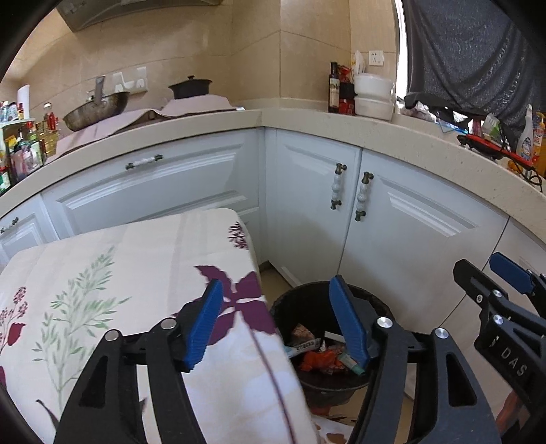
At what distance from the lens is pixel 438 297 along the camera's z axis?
0.335 meters

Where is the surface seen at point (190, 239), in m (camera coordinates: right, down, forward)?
(-0.137, 0.016, 0.318)

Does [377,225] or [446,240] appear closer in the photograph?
[446,240]

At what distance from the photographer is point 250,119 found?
0.626 metres

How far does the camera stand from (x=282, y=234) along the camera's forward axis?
32.48 inches

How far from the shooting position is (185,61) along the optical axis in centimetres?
77.9

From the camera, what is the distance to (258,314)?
0.208 meters

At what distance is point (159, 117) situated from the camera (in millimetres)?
507

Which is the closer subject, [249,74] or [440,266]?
[440,266]

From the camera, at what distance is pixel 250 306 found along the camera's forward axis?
8.53 inches

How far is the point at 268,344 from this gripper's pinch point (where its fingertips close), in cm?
8.8

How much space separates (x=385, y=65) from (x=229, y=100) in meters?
0.878

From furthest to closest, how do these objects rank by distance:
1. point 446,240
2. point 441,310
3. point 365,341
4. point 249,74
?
1. point 249,74
2. point 441,310
3. point 446,240
4. point 365,341

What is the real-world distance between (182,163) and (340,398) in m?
0.721

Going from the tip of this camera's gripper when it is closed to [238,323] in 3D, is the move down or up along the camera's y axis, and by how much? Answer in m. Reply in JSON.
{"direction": "down", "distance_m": 0.062}

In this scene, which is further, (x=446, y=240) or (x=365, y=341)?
(x=446, y=240)

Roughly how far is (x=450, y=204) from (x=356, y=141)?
229 millimetres

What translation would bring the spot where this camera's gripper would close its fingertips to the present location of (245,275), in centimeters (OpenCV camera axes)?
(-3.8, 2.2, 12.6)

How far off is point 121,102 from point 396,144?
913mm

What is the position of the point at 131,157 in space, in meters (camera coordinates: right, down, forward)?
(-0.418, -0.207, 0.476)

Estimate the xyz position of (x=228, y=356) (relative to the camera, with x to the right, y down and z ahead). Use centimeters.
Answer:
(-4.4, 11.8, 16.6)

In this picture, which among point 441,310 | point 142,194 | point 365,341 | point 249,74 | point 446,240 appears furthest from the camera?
point 249,74

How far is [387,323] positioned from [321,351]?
1.489ft

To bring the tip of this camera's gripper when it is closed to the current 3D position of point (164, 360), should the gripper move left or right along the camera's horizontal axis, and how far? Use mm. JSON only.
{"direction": "left", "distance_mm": 37}

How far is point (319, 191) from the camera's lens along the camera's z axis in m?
0.570

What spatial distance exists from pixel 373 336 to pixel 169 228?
0.364 metres

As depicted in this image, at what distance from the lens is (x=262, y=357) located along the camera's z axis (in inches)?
6.53
